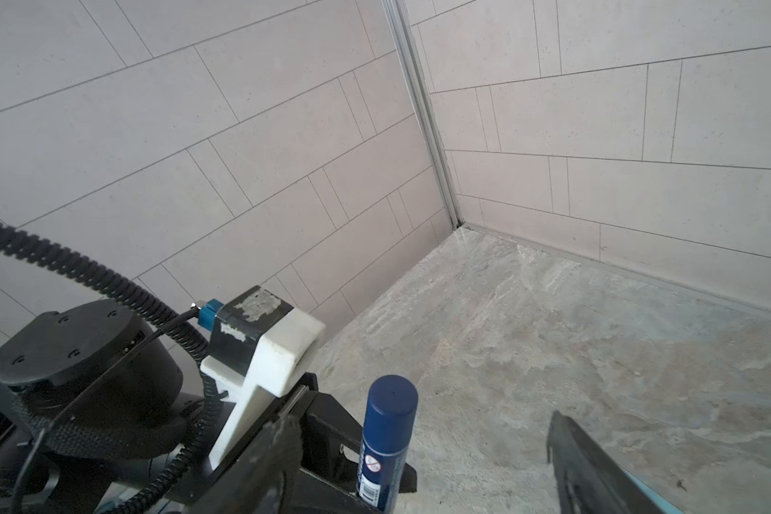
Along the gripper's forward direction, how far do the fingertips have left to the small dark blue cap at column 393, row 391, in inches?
Still 2.0 inches.
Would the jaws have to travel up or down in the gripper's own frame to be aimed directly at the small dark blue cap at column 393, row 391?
The gripper should go down.
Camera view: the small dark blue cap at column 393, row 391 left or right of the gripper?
Hmm, left.
